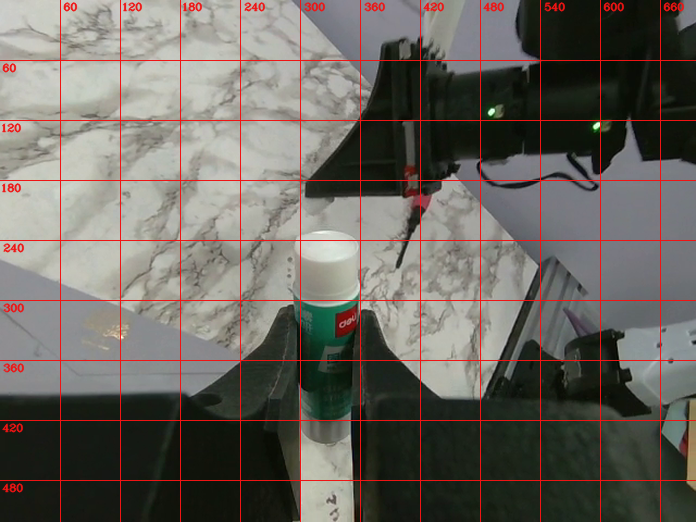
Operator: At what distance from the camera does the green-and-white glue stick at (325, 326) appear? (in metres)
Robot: 0.120
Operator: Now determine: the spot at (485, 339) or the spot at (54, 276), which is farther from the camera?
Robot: spot at (485, 339)
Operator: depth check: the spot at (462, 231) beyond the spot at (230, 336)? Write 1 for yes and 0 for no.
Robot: 1
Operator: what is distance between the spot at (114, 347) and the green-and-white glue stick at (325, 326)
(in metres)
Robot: 0.275
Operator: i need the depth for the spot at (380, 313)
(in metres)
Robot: 0.487
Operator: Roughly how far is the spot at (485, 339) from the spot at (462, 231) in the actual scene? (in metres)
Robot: 0.175
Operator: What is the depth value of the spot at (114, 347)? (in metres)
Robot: 0.327
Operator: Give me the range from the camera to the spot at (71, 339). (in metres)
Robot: 0.314
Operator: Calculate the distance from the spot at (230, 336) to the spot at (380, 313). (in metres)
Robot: 0.176
